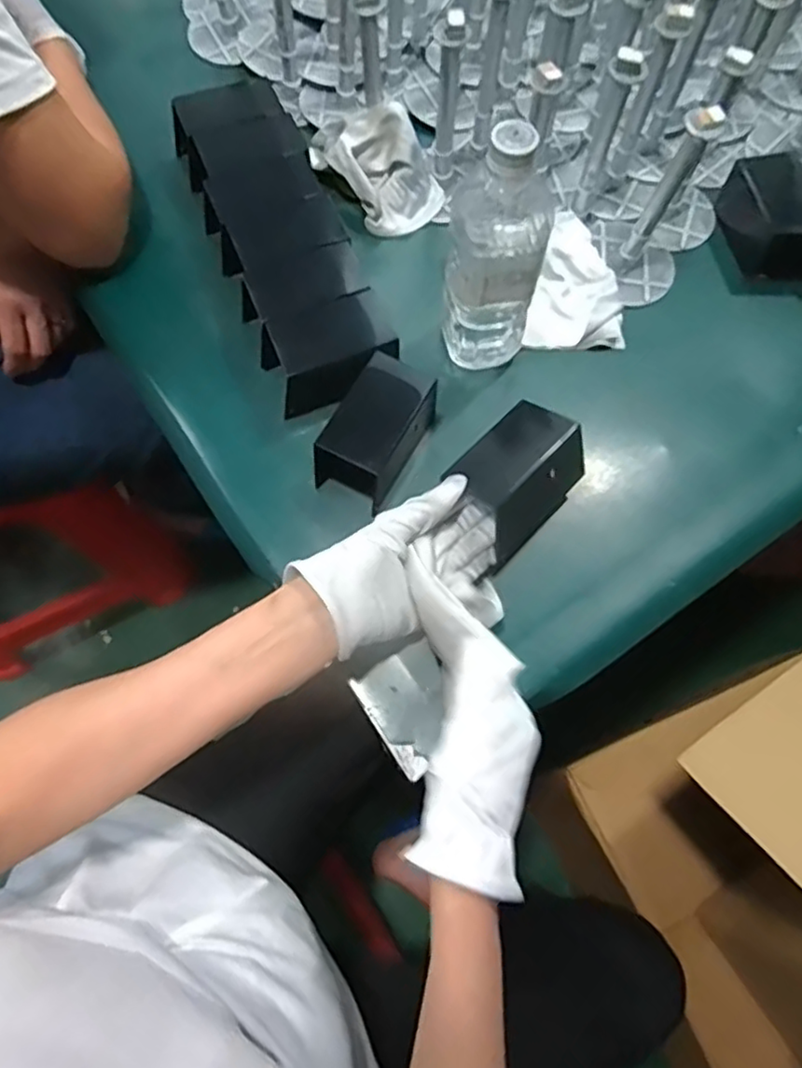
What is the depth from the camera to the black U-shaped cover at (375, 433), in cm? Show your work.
Edges: (397, 360), (318, 488)
Physical size parallel to the image plane: about 11.7 cm
Size in the image = sqrt((397 - 318)^2 + (488 - 360)^2) = 150 px
Focal length: about 650 px
Depth = focal length * physical size / size in the image = 650 * 11.7 / 150 = 50.7 cm
